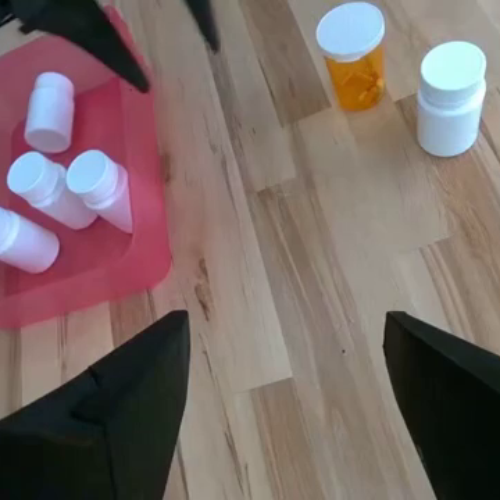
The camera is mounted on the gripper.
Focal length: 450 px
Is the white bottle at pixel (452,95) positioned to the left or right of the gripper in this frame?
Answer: Hmm, right.
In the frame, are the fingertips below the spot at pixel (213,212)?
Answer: Yes.
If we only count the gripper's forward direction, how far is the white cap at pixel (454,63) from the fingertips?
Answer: 7.4 inches more.
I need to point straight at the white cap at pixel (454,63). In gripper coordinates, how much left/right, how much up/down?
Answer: It's 4.2 inches to the right and 2.6 inches up in the gripper's frame.
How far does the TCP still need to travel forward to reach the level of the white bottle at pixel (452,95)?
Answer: About 7.1 inches along the axis.
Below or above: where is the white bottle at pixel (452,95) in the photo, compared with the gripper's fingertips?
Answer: In the photo, the white bottle at pixel (452,95) is above the gripper's fingertips.
